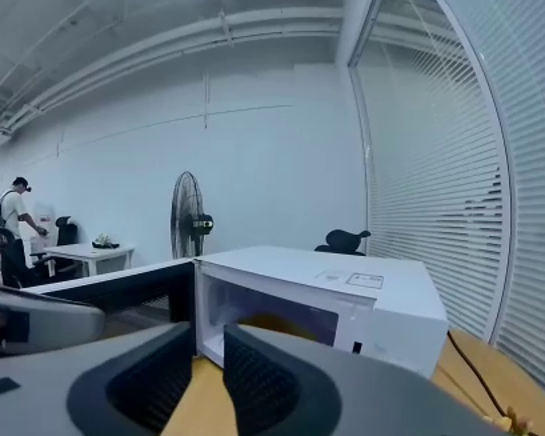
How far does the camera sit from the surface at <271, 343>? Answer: Close to 8.4 cm.
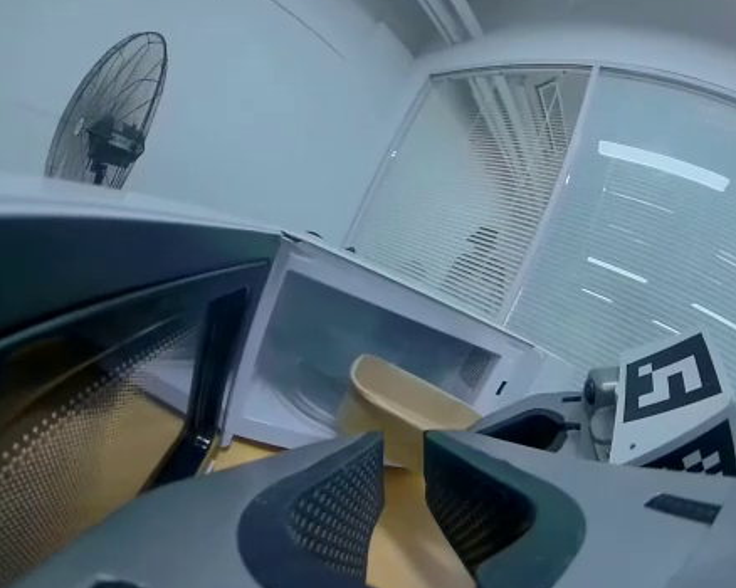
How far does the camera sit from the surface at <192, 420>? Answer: Close to 19.9 cm.
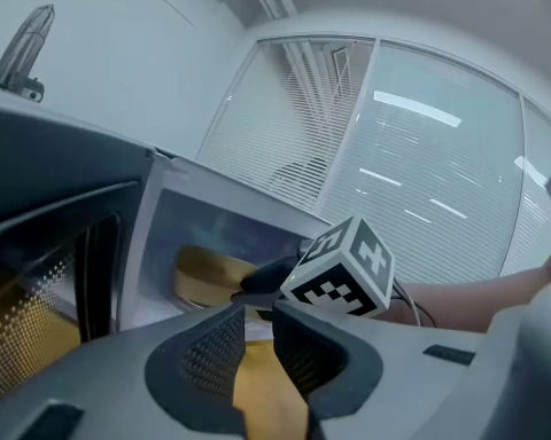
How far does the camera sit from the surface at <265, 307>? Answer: Close to 21.3 cm.
